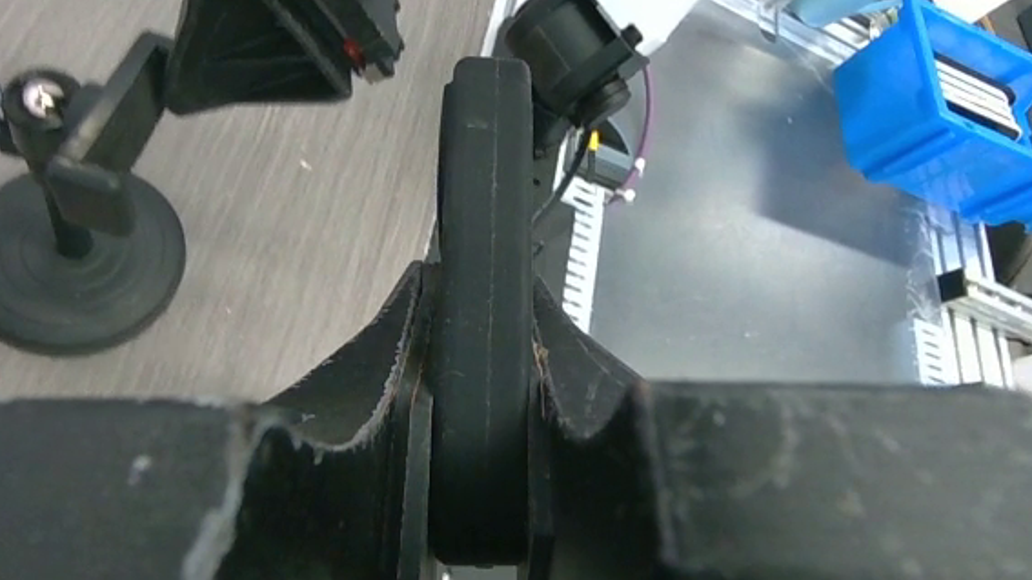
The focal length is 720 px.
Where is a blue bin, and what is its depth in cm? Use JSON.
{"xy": [909, 142], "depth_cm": 66.0}
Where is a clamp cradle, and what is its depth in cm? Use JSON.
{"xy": [71, 259], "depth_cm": 38.8}
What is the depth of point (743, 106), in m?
0.69
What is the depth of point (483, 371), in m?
0.08
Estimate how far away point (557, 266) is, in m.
0.53
